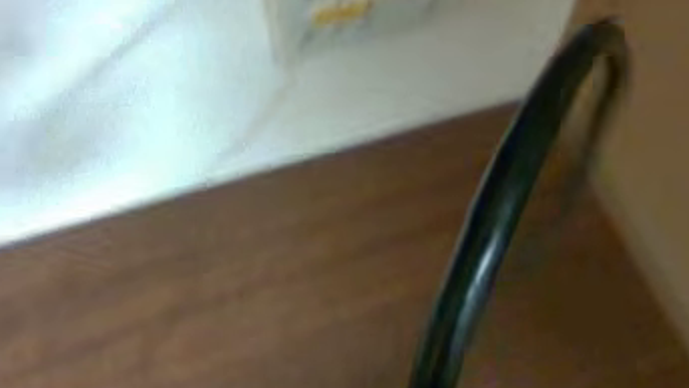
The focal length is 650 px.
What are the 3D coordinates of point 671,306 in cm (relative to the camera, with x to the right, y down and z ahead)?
(25.5, 8.8, 48.0)

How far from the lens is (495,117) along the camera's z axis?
0.574 m

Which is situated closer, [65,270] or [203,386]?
[203,386]

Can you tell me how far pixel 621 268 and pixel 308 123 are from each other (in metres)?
0.276

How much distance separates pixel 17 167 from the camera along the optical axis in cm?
47.0

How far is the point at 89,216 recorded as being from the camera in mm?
533

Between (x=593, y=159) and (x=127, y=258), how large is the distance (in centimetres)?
38.8

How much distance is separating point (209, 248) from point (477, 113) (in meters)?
0.256

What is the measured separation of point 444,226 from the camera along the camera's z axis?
0.523 meters

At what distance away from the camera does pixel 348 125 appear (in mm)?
547

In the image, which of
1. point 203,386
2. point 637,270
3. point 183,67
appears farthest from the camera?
point 637,270

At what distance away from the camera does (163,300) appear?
1.632 ft

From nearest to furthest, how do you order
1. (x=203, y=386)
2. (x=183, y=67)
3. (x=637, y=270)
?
(x=183, y=67) < (x=203, y=386) < (x=637, y=270)

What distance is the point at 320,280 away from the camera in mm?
502

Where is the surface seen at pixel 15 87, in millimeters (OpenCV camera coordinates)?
(-192, -63, 408)

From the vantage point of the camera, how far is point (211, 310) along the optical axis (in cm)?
49.3

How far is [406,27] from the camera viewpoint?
1.483 ft

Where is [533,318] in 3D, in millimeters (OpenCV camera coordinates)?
(144, 95, 482)

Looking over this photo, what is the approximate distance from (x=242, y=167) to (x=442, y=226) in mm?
171

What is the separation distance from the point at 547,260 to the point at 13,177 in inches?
15.51

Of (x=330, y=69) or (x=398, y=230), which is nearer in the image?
(x=330, y=69)

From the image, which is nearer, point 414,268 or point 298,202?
point 414,268

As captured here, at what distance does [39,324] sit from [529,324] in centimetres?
35.4
